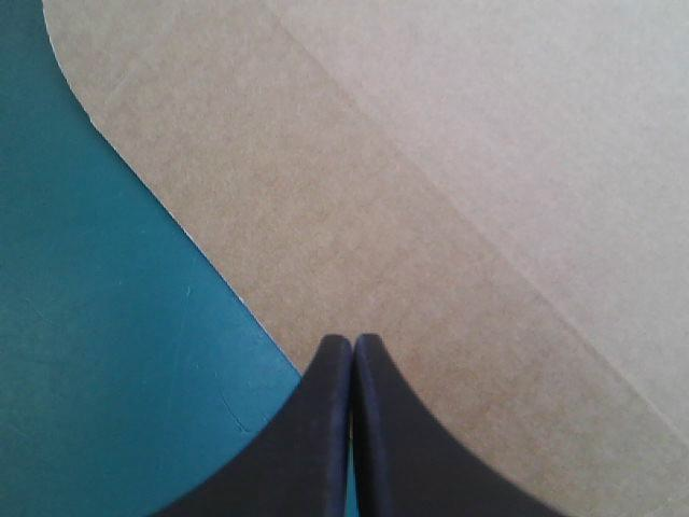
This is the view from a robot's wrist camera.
The camera is separated from the surface at x=477, y=466 by 0.071 m.
The photo places the surface at x=273, y=479 at a depth of 0.067 m.
Of the surface at x=377, y=497 and the surface at x=322, y=392, the lower depth value goes to the surface at x=377, y=497.
The surface at x=407, y=430 has a depth from the camera of 0.080 m.
The surface at x=417, y=457 sits 0.073 m from the camera.
The camera is separated from the surface at x=482, y=465 by 0.072 m.
The Euclidean distance from the surface at x=482, y=465 to the surface at x=322, y=392 measures 0.030 m.
